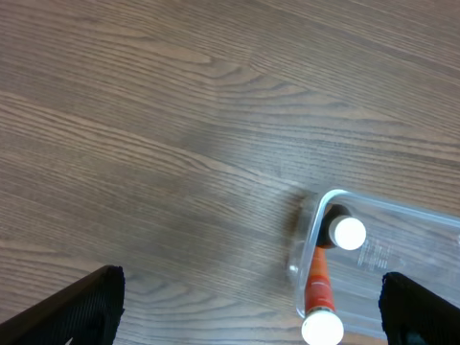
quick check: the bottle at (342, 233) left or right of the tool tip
Hmm, right.
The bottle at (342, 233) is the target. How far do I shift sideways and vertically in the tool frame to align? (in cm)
You'd move 8.3 cm to the right and 10.1 cm down.
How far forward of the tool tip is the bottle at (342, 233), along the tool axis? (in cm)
16.0 cm along the approach axis.
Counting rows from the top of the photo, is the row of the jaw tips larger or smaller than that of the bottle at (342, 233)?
The row number is larger for the jaw tips.
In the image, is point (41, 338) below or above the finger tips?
In the image, point (41, 338) is below the finger tips.
